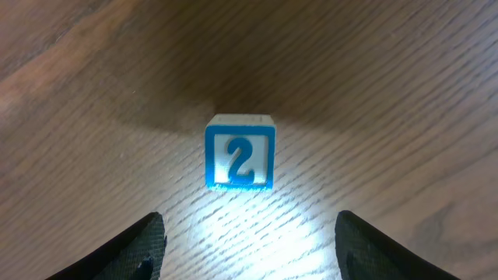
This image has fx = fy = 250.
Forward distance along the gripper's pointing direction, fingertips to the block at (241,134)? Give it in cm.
2.3 cm.
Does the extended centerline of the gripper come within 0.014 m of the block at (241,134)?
No.
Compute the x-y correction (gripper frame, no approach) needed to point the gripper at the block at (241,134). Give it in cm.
0.2 cm left and 2.9 cm up.
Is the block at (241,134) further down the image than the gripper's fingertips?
No.
